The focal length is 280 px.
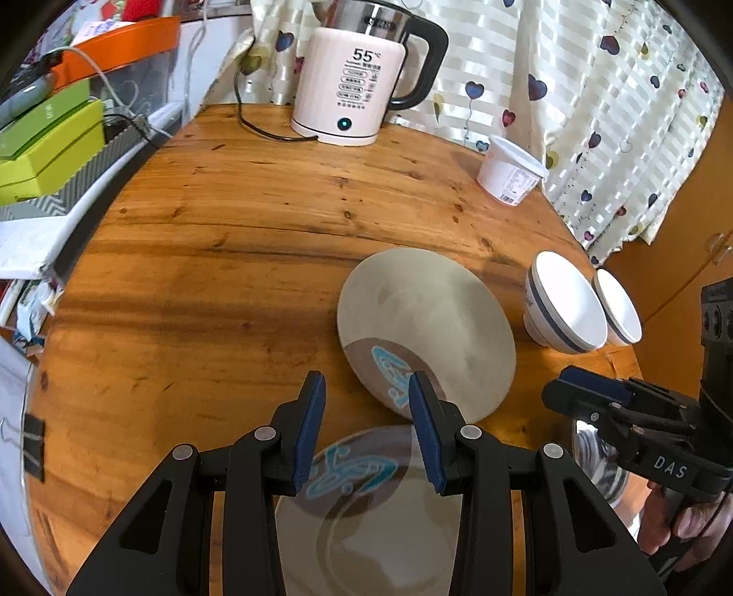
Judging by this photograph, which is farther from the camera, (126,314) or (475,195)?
(475,195)

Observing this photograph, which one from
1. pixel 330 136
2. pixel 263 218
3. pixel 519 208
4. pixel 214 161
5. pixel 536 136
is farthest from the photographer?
pixel 536 136

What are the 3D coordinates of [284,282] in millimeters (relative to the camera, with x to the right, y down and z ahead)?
(-62, -19, 211)

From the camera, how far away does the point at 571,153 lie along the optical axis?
510mm

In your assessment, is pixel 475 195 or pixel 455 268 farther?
pixel 475 195

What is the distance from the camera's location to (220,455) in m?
0.070

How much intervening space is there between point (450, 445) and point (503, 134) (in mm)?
749

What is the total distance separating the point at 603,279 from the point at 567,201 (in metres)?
0.704

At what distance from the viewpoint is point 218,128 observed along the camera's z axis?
331 mm

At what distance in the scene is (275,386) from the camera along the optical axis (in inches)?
6.58

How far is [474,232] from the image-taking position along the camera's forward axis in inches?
12.84

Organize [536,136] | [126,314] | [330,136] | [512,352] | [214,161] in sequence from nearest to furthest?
1. [126,314]
2. [512,352]
3. [214,161]
4. [330,136]
5. [536,136]

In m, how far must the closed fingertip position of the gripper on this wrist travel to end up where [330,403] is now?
0.053

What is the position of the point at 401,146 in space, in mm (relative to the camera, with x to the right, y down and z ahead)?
(64, -276, 425)

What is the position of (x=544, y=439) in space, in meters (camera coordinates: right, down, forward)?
(0.159, 0.117, 0.192)

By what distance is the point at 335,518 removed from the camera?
0.121 metres

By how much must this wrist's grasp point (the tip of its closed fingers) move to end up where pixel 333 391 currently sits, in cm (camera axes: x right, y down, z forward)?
(-2.0, 1.9, 4.6)

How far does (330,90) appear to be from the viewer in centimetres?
29.5

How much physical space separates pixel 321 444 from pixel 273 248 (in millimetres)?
159

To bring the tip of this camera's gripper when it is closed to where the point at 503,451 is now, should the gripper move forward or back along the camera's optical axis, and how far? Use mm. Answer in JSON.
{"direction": "back", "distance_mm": 64}

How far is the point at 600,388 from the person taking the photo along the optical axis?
0.139m

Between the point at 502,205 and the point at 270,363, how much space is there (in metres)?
0.425

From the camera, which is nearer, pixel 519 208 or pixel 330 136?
pixel 330 136

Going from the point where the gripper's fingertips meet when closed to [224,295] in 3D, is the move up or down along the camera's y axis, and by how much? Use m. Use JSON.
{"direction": "up", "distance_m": 0.044}

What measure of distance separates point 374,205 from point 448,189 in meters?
0.149

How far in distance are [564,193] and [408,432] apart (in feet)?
3.204

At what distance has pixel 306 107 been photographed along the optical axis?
1.072ft
